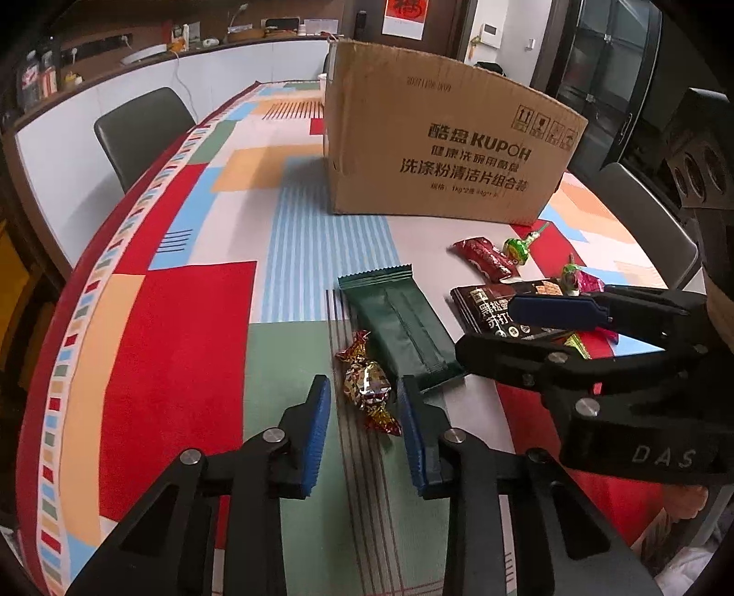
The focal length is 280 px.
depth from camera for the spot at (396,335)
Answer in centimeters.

The camera is 15.7 centimeters from the spot at (396,335).

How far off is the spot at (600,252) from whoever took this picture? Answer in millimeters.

Somewhere near 284 millimeters.

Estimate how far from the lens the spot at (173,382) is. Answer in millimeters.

Approximately 133 millimeters.

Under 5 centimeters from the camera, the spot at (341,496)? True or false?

False.

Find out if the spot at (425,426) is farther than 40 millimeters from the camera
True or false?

True.

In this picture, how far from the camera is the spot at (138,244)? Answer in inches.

The spot at (138,244) sits about 7.6 inches away.

